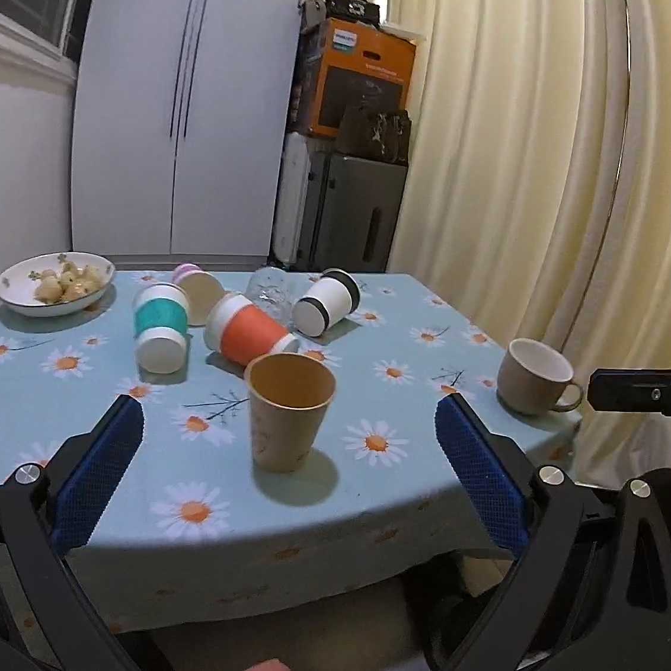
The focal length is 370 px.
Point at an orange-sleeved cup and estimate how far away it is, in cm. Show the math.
Location: (242, 332)
Edge pixels: (231, 360), (266, 314)
Apparent span = √((266 - 231)² + (360 - 314)²) = 58 px
Real span ≈ 6.5 cm
Depth = focal length · real span / apparent span = 370 · 6.5 / 58 = 41.5 cm
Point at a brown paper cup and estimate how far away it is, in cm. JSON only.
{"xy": [291, 388], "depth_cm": 30.2}
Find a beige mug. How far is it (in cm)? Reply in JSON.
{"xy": [534, 375], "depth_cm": 35.4}
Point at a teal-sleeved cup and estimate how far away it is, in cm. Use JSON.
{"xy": [163, 303], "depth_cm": 40.1}
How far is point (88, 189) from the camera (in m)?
1.453
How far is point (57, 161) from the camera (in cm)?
125.8
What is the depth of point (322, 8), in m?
1.216
